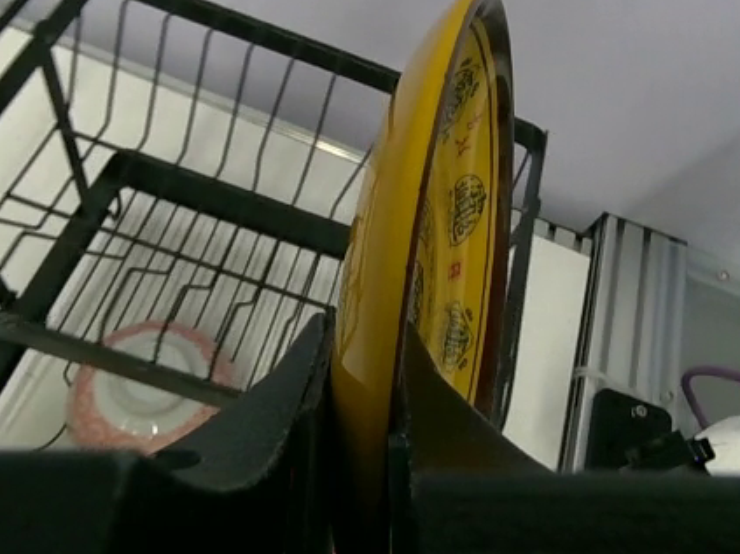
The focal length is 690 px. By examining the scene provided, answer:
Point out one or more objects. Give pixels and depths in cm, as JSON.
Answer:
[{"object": "plate", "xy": [443, 221], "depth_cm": 20.1}]

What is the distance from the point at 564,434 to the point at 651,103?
28.7 cm

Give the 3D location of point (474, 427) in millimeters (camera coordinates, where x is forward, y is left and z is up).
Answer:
(88, -13, -19)

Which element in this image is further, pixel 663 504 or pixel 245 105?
pixel 245 105

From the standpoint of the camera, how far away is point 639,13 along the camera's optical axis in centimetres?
49.4

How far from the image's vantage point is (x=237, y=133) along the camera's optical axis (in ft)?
2.118

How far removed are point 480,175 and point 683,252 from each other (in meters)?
0.559

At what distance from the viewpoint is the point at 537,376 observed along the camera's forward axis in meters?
0.593

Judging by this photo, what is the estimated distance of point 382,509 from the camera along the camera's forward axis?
90 mm

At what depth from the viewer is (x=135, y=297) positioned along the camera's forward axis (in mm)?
534

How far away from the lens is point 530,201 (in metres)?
0.363

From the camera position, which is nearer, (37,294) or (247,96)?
(37,294)

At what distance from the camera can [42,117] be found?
605 mm

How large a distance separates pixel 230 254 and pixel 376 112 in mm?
208

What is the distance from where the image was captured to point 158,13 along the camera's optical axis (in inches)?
25.32

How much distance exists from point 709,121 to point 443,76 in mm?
533

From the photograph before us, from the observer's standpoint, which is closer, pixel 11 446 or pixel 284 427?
pixel 284 427

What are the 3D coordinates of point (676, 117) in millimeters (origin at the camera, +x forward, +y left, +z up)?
(564, -260, 135)
